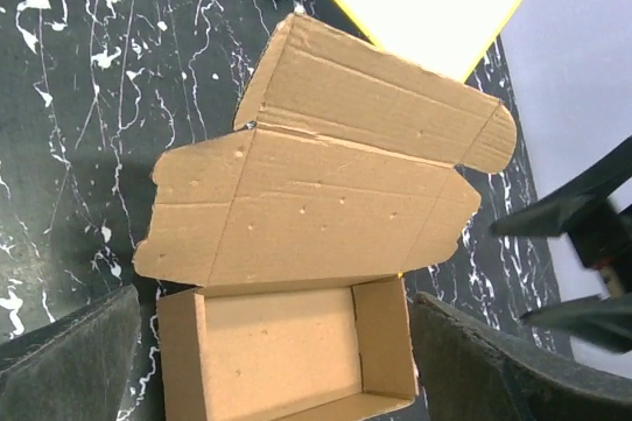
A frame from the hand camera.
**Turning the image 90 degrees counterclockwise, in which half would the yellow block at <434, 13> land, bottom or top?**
Top

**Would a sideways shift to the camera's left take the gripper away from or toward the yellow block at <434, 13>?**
Away from

